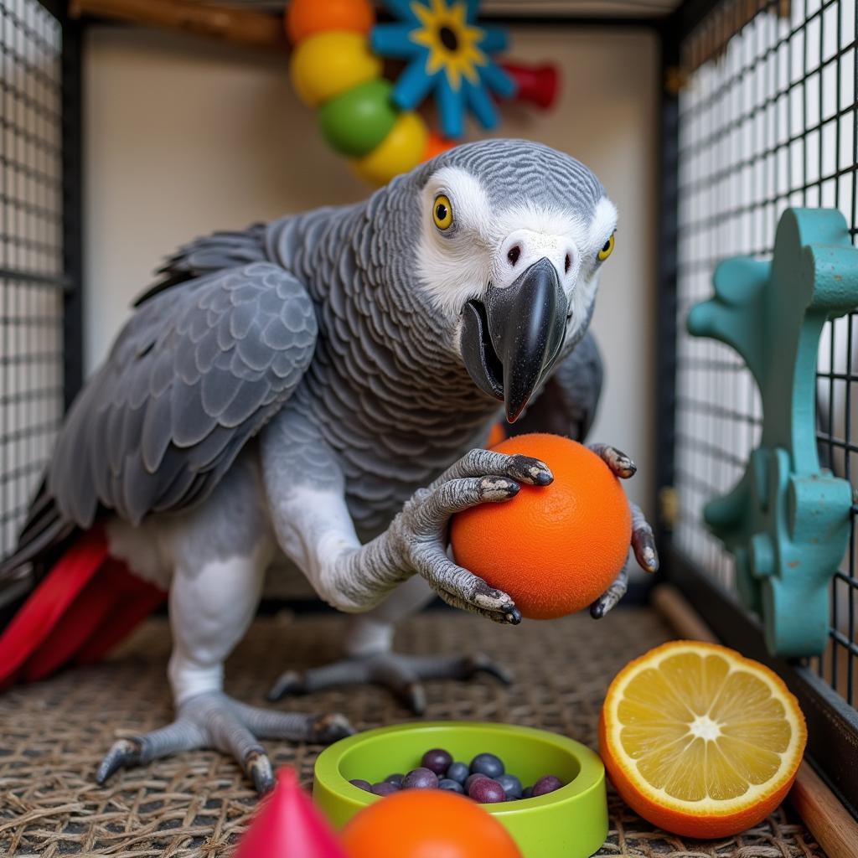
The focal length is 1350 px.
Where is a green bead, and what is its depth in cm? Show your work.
Location: (359, 117)
Edges: (329, 143), (392, 88)
Size in the image = sqrt((392 - 329)^2 + (143 - 88)^2) = 84 px
Physical size ≈ 4.3 cm
Distance from the camera = focal length * physical size / size in the image = 1350 * 4.3 / 84 = 69.1 cm
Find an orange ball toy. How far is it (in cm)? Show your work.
Location: (549, 532)
Edges: (499, 588), (606, 465)
Size in the image = sqrt((606 - 499)^2 + (588 - 465)^2) = 163 px
Physical size ≈ 5.6 cm
Distance from the camera = focal length * physical size / size in the image = 1350 * 5.6 / 163 = 46.4 cm
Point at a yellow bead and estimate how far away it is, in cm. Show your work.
Location: (331, 65)
Edges: (292, 80), (369, 50)
Size in the image = sqrt((369 - 292)^2 + (80 - 50)^2) = 83 px
Physical size ≈ 4.3 cm
Distance from the camera = focal length * physical size / size in the image = 1350 * 4.3 / 83 = 69.9 cm
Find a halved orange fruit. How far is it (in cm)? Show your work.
Location: (700, 739)
Edges: (606, 698), (794, 777)
Size in the image = sqrt((794 - 606)^2 + (777 - 698)^2) = 204 px
Physical size ≈ 7.6 cm
Distance from the camera = focal length * physical size / size in the image = 1350 * 7.6 / 204 = 50.3 cm
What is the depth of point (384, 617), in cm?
66.4
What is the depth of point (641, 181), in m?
0.806
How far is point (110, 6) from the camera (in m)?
0.716
